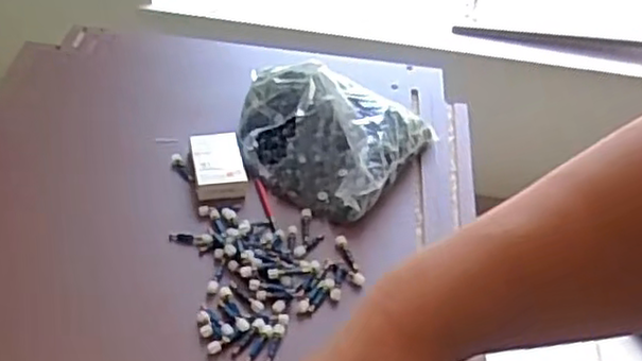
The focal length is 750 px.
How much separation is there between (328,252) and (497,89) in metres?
0.89

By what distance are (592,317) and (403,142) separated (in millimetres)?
488

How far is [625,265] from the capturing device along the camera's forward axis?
39.1 centimetres

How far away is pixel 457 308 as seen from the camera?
0.38 meters

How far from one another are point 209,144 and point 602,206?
53.6cm

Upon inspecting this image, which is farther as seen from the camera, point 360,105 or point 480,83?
point 480,83

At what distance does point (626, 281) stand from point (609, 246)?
0.02m

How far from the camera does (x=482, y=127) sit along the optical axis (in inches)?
63.14

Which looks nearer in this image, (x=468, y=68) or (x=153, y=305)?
(x=153, y=305)

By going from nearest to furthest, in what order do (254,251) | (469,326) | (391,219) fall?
(469,326), (254,251), (391,219)

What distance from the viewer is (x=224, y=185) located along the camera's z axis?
32.30 inches

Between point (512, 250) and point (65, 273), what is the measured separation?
647 millimetres

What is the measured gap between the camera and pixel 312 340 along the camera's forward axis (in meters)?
0.71

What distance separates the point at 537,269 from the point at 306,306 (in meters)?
0.38

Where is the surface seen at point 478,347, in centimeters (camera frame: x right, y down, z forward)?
(7.8, 8.4, 39.4)

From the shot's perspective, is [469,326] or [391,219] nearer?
[469,326]

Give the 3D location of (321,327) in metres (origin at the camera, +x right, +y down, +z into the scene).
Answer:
(-0.001, 0.140, 0.726)

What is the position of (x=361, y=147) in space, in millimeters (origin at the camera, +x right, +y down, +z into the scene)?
(42, -36, 825)

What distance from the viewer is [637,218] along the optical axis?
0.40 meters

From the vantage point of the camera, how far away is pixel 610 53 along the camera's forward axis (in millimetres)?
1611

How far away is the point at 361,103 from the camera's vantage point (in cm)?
89.2

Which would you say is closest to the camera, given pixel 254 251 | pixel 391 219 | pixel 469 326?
pixel 469 326

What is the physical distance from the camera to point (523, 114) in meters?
1.61
